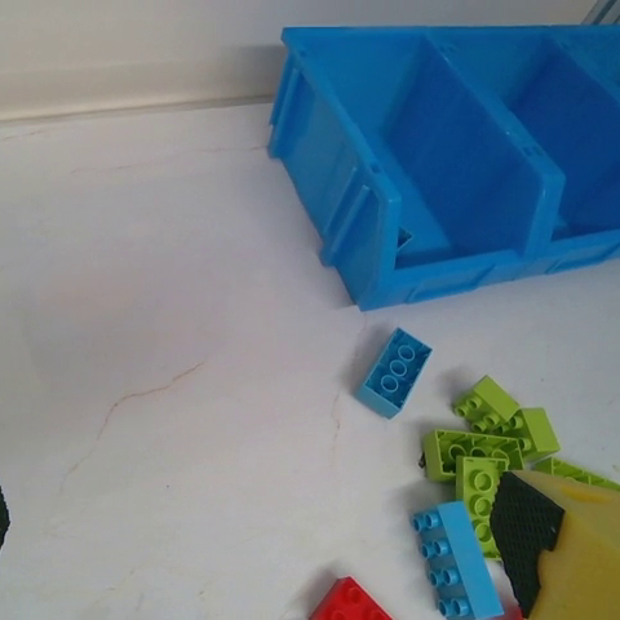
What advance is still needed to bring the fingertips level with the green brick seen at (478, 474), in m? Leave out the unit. 0.182
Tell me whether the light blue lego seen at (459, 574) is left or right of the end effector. right
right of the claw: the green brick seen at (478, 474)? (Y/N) Y
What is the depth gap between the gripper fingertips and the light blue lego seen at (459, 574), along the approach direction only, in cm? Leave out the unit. 13.0
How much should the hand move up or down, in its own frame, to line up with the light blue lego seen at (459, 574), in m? down: 0.195
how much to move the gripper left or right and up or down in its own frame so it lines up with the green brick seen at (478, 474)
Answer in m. right: 0.155, down: 0.168
